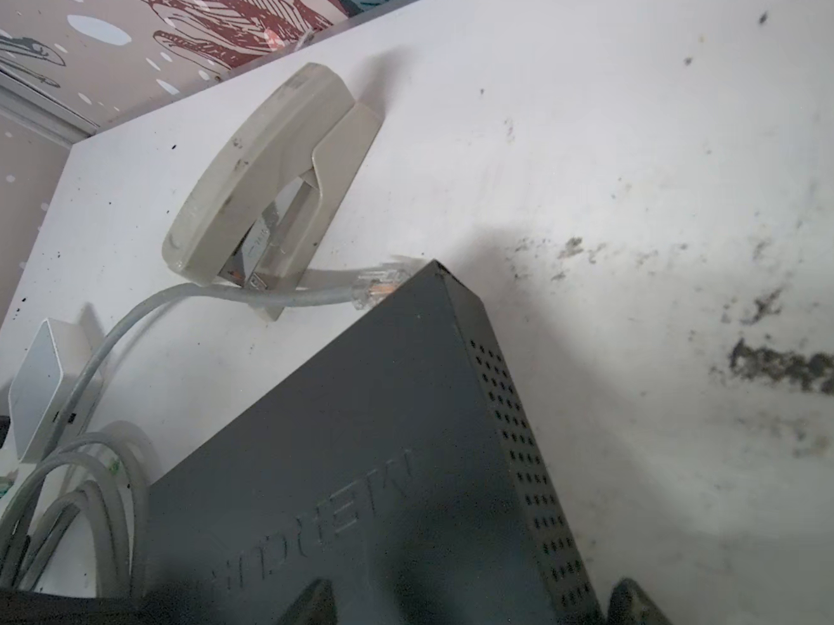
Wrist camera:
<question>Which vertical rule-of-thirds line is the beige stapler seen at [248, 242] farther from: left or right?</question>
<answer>right</answer>
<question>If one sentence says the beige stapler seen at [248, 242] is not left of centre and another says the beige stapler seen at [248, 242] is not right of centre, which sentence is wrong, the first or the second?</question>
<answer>the first</answer>
